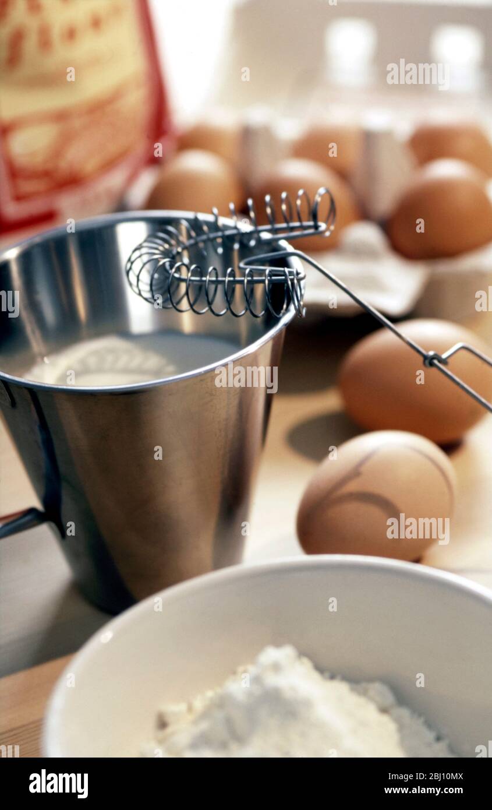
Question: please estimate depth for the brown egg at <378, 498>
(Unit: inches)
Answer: 17.3 in.

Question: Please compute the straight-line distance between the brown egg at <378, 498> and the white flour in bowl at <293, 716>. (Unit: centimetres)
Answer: 10.1 cm.

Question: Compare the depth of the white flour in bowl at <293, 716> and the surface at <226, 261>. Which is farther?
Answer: The surface at <226, 261>.

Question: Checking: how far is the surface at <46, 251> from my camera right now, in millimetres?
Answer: 474 mm.

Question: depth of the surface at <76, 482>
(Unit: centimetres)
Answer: 41.5 cm.

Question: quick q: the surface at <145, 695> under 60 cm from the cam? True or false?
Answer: True.

